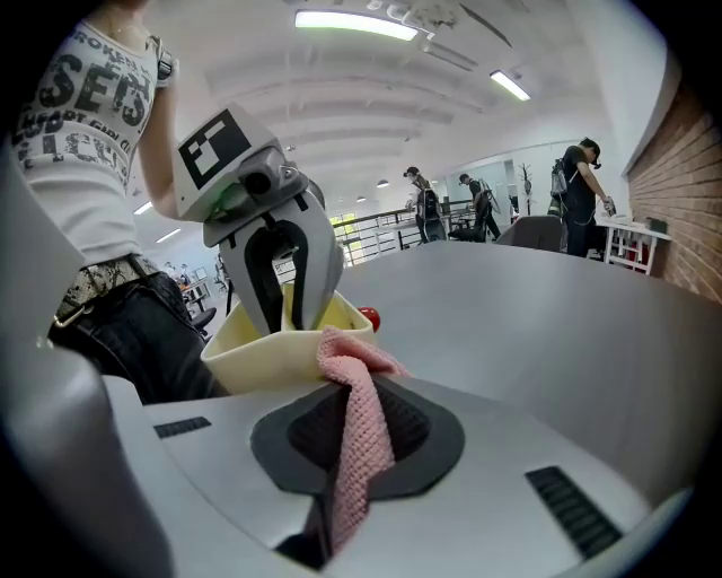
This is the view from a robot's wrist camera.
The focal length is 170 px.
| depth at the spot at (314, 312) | 117 mm. |
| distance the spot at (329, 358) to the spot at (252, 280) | 81 mm. |
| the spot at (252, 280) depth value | 114 mm. |
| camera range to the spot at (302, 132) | 3048 mm. |
